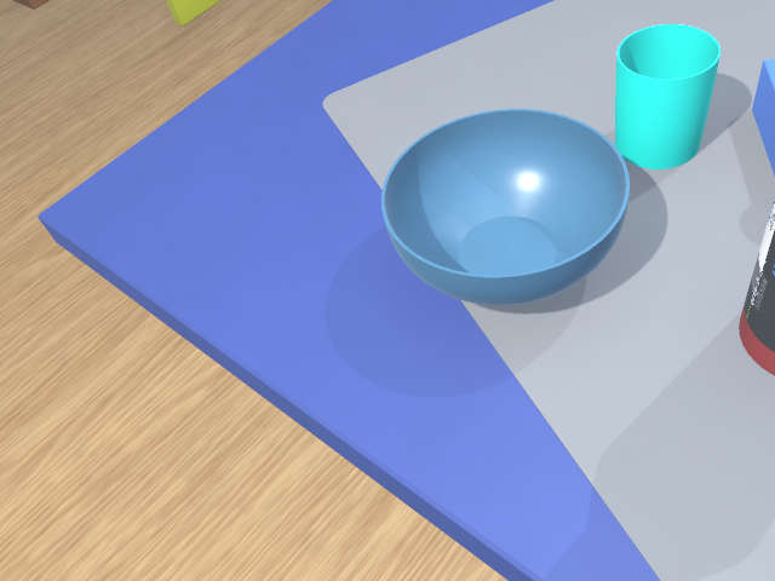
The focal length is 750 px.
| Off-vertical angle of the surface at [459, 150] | 17 degrees |
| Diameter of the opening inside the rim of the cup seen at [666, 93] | 4.9 centimeters |
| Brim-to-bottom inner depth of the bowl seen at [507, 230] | 4.8 centimeters |
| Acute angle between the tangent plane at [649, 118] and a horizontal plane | 88 degrees |
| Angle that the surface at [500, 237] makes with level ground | 0 degrees |
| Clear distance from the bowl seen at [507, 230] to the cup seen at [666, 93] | 3.6 centimeters |
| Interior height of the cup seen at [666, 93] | 5.6 centimeters |
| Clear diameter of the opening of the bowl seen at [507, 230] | 11.7 centimeters |
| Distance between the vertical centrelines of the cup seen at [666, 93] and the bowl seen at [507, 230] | 12.2 centimeters |
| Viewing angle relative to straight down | 41 degrees |
